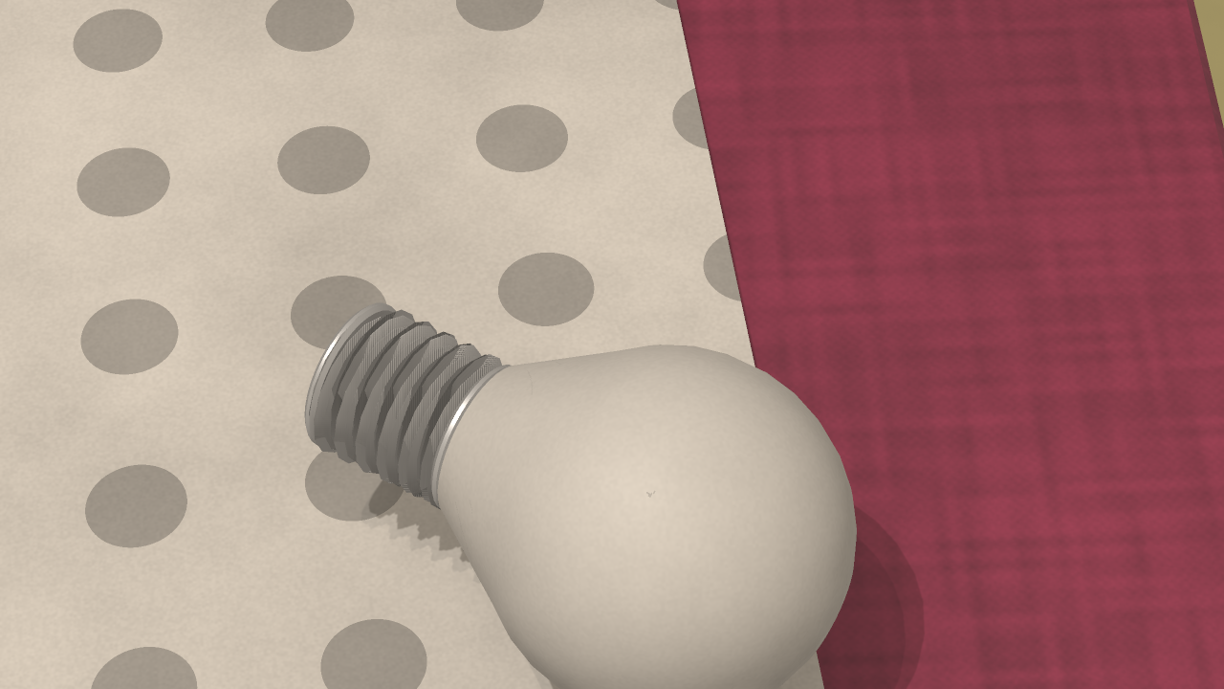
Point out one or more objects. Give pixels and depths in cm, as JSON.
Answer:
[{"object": "bulb", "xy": [608, 498], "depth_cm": 40.8}]

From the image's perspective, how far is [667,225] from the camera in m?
0.511

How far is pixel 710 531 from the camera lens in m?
0.406

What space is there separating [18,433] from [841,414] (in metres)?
0.139

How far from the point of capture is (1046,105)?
531 mm

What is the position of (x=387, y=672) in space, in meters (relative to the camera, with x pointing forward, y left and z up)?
(0.453, 0.036, -0.052)

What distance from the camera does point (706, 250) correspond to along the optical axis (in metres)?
0.507

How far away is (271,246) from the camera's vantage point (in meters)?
0.509

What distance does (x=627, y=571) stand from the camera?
1.333 feet

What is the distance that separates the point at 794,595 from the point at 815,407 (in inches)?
3.10

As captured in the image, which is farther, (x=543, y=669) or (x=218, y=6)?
(x=218, y=6)

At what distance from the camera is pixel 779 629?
0.414 metres

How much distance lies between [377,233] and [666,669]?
0.129m

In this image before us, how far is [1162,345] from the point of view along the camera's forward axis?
49.4cm

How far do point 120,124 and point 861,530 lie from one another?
161 mm

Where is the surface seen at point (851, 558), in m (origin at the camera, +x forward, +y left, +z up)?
(0.426, -0.036, -0.032)

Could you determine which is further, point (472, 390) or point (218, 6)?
point (218, 6)

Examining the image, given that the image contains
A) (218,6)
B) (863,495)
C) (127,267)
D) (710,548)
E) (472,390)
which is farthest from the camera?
(218,6)
